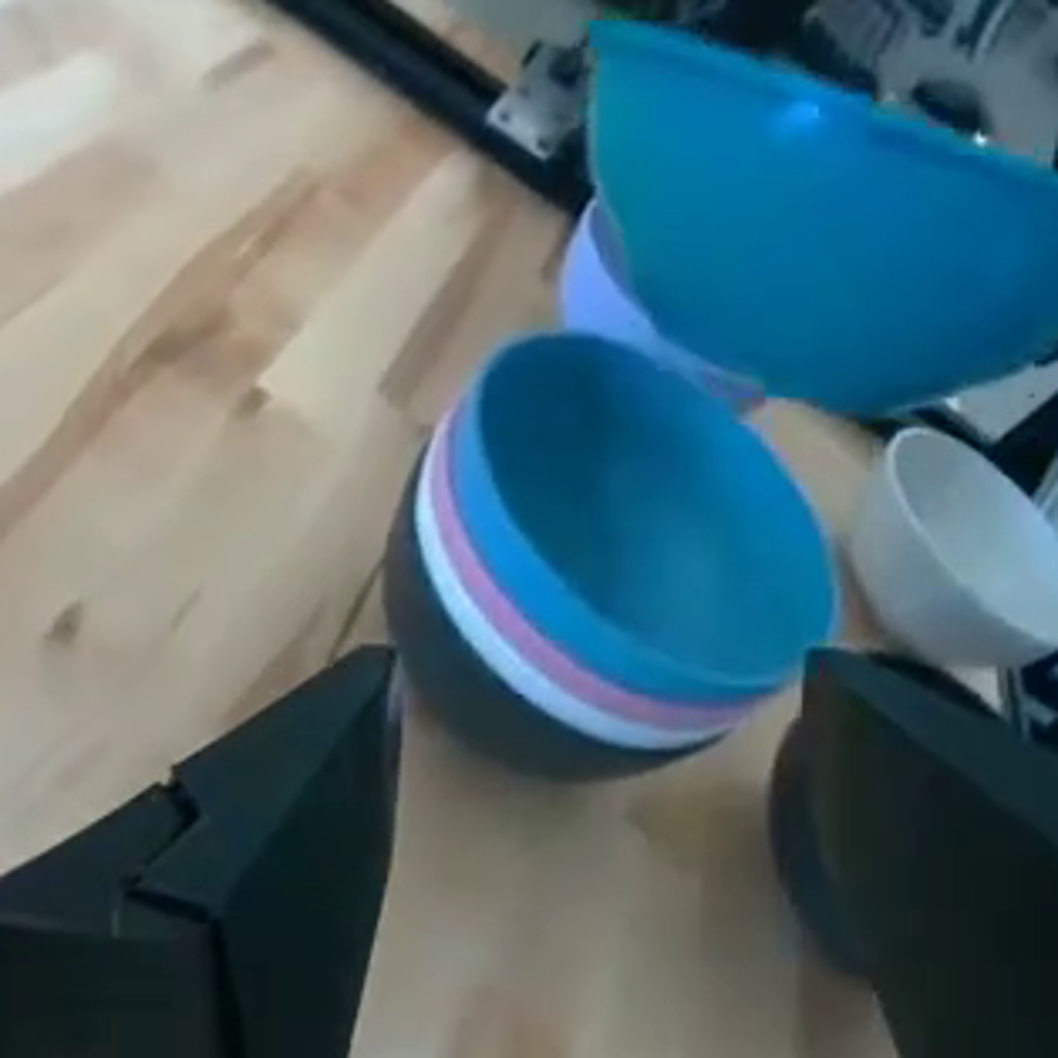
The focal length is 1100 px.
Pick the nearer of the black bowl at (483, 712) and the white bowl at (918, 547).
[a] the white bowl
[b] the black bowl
[b] the black bowl
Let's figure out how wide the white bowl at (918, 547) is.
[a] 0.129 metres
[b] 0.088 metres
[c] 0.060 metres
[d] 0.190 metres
[a] 0.129 metres
